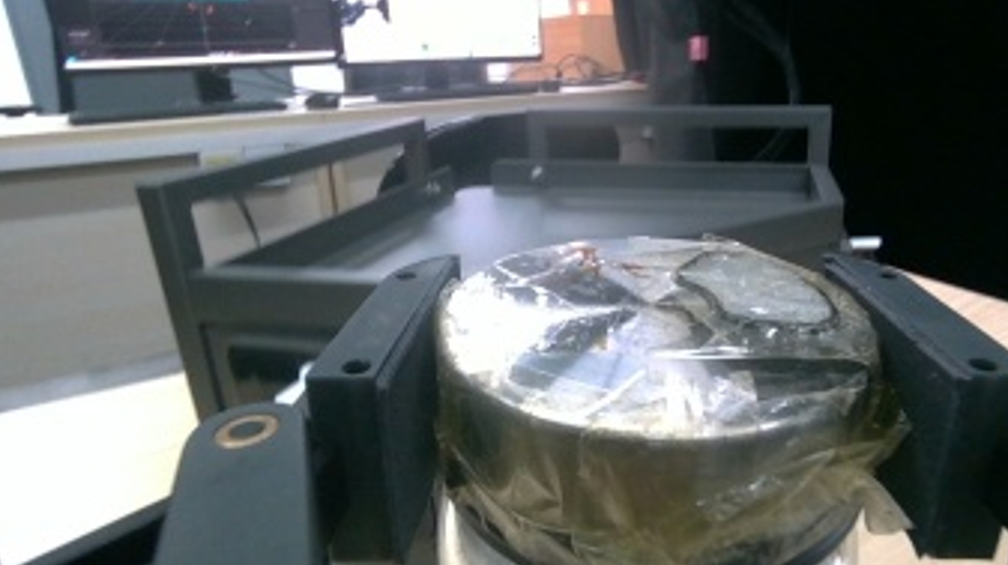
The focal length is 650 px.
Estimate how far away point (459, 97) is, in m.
1.765
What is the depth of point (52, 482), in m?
0.341
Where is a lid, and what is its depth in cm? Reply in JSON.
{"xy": [659, 396], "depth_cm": 7.3}
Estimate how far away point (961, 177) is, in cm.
136.1
